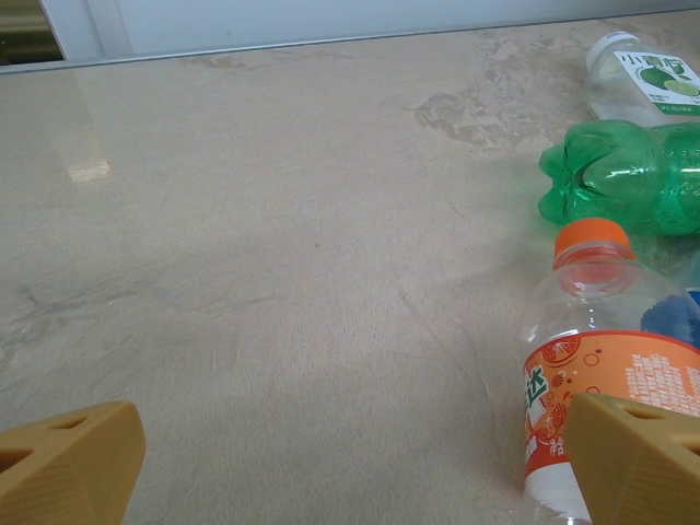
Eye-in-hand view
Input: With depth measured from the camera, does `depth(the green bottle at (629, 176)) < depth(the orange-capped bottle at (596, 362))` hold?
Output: no
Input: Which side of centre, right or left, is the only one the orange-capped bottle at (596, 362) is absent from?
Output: left
